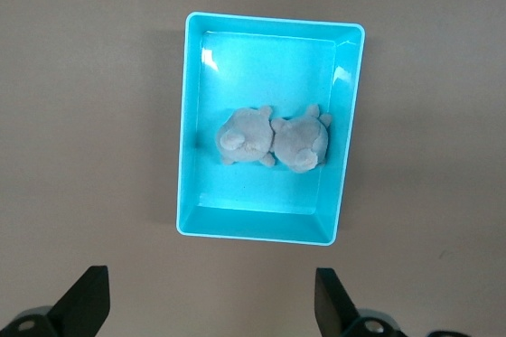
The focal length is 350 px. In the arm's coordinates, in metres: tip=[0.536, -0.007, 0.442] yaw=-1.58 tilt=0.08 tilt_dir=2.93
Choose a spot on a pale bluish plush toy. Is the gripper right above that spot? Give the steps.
Pale bluish plush toy: at (244, 138)
Going straight down, the gripper lands at: (231, 154)
Error right in the image ≈ 0.020 m
Error up in the image ≈ 0.026 m
Image right, in the arm's axes = (cos(yaw), sin(yaw)) = (cos(-1.58), sin(-1.58)) = (-0.009, -1.000)
Image up, in the arm's axes = (-sin(yaw), cos(yaw)) = (1.000, -0.009)
Move = error right × image right + error up × image up = 0.020 × (-0.009, -1.000) + 0.026 × (1.000, -0.009) = (0.026, -0.020) m
Target = tip + move = (0.536, -0.007) + (0.026, -0.020) = (0.562, -0.027) m
Length of the move = √(0.026² + (-0.020)²) = 0.033 m
Lined up (within 0.02 m)? 0.033 ≥ 0.02, so no
